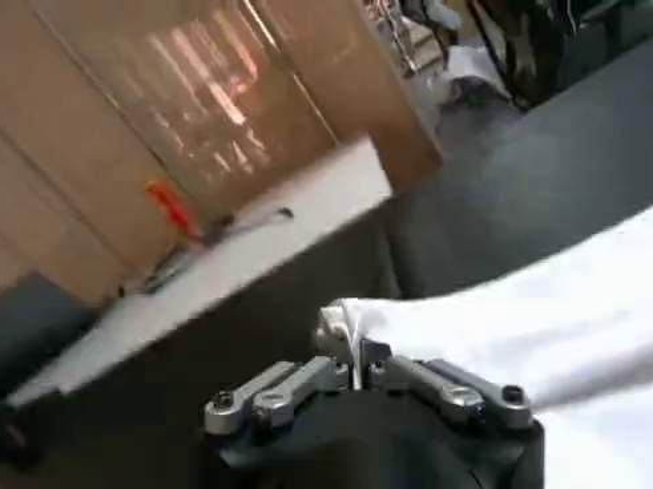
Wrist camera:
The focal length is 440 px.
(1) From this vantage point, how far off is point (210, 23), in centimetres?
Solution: The depth is 124.3 cm.
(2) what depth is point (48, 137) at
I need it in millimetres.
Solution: It's 1440 mm away.
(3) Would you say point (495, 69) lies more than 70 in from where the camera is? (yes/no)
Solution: yes
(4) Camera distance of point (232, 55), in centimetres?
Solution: The depth is 127.9 cm.
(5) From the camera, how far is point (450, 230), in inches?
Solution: It's about 19.4 in away.
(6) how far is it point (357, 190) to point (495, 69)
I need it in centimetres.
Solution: approx 292.1 cm
